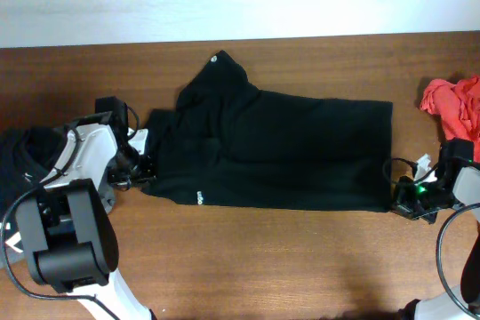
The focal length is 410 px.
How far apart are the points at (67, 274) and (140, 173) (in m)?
0.349
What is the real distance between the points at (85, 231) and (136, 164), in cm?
32.0
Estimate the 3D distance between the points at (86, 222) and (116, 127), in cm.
23.7
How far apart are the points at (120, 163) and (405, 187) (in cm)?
56.7
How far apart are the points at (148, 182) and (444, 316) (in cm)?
59.4
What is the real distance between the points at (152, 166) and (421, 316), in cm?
57.1
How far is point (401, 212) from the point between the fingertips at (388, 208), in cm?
8.0
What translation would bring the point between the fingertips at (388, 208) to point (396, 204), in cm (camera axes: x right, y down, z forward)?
-1.6, -1.9, -9.9
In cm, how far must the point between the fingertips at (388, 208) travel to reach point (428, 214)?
10.4
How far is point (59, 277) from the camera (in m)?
0.501
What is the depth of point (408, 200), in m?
0.827
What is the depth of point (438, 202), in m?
0.765
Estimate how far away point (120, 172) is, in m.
0.796
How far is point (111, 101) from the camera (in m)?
0.764
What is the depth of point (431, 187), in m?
0.783
